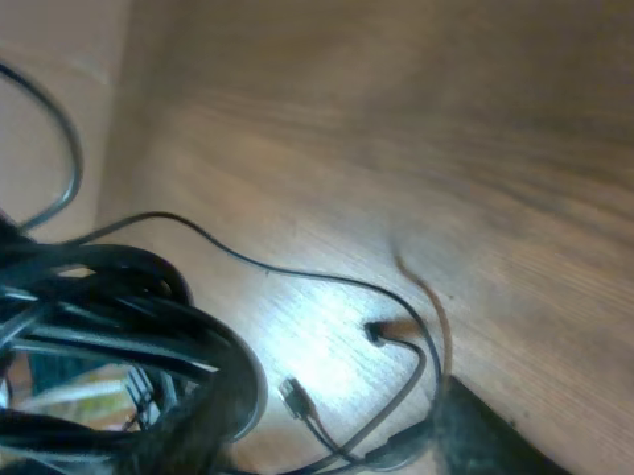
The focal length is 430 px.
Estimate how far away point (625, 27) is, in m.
0.186
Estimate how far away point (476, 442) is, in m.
0.068
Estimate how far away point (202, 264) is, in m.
0.469
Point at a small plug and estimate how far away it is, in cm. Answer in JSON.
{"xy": [292, 391], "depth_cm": 33.9}
